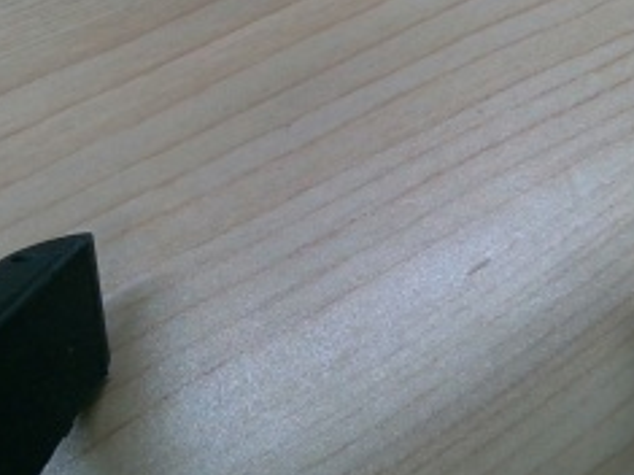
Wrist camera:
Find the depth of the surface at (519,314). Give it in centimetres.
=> Close to 12.5 centimetres.
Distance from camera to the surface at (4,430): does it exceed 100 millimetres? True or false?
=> False
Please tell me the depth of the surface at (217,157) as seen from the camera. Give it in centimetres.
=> Estimated at 14.1 centimetres.
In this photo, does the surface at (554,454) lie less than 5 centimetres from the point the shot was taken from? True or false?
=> False
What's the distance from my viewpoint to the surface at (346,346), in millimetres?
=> 122 millimetres.
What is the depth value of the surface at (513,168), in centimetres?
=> That's 14.0 centimetres.
